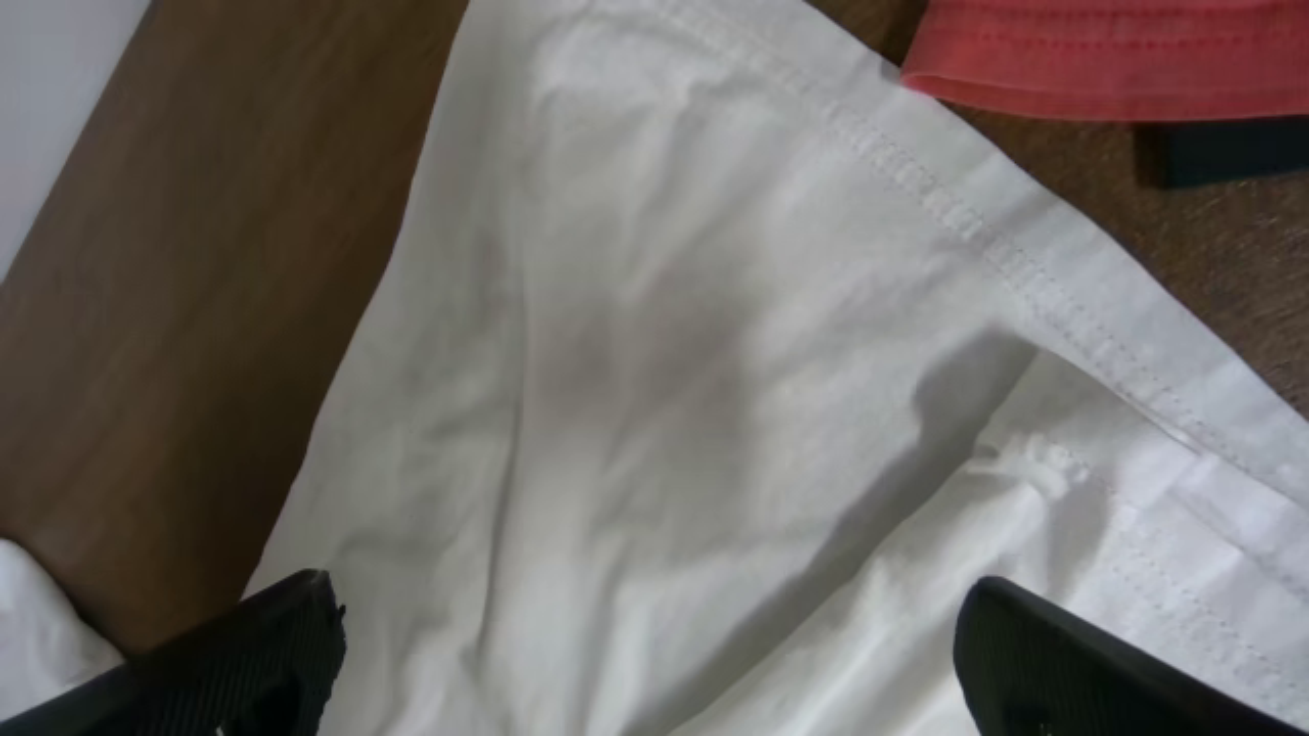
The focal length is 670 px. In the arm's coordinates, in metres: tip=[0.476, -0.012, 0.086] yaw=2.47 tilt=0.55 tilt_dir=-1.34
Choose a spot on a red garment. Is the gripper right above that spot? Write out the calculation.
Red garment: pixel (1089, 60)
Spot straight below the gripper: (800, 464)
Gap right in the picture ≈ 0.059 m
Gap up in the picture ≈ 0.094 m
Picture right, in the arm's axes = (cos(yaw), sin(yaw)) = (cos(2.47), sin(2.47)) = (-0.783, 0.622)
Picture up, in the arm's axes = (-sin(yaw), cos(yaw)) = (-0.622, -0.783)
Move = gap right × picture right + gap up × picture up = 0.059 × (-0.783, 0.622) + 0.094 × (-0.622, -0.783) = (-0.105, -0.037) m
Target = tip + move = (0.476, -0.012) + (-0.105, -0.037) = (0.371, -0.049) m
Distance to move = √((-0.105)² + (-0.037)²) = 0.111 m
Lined up (within 0.02 m)? 0.111 ≥ 0.02, so no
